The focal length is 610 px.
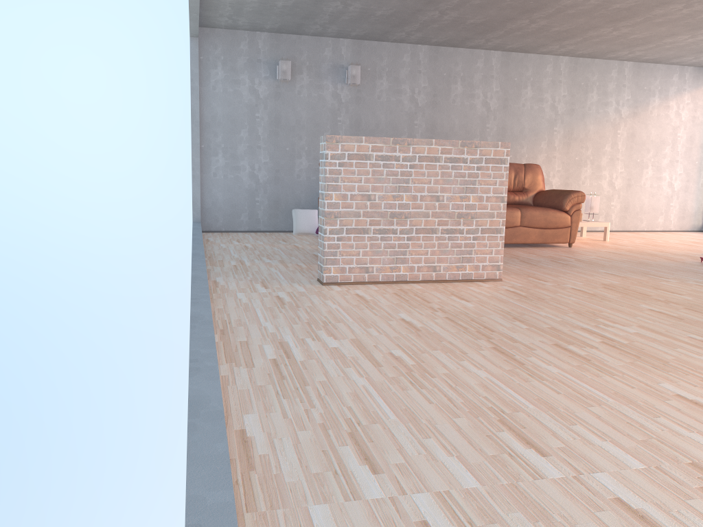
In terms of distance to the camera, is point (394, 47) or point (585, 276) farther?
point (394, 47)

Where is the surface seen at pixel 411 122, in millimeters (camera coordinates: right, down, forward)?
(801, -1880, 8114)

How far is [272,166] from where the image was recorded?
7751 millimetres

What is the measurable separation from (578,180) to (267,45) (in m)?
4.79

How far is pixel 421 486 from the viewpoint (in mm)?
1605

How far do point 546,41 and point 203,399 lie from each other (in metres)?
7.21

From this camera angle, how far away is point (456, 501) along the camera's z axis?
1.54 metres

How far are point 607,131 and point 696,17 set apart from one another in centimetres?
265

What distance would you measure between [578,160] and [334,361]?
730 cm

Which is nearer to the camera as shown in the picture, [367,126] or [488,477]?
[488,477]

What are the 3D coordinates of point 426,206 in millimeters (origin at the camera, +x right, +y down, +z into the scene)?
(552, -416, 4467)

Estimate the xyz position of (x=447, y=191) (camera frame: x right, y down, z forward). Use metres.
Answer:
(0.71, -0.53, 4.49)

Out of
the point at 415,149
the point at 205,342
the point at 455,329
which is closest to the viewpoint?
the point at 205,342

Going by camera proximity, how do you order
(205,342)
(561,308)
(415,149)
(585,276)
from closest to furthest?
(205,342)
(561,308)
(415,149)
(585,276)

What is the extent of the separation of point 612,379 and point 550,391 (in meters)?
0.35

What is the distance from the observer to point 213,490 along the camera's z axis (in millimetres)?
1296

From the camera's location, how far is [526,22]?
667 cm

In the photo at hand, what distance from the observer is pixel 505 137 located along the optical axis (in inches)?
334

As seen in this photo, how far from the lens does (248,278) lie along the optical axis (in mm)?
4571

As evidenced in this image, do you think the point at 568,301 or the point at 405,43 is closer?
the point at 568,301

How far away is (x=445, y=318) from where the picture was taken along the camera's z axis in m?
3.46

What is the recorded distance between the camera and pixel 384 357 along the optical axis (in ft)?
8.91

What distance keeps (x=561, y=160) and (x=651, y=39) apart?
1.95 m
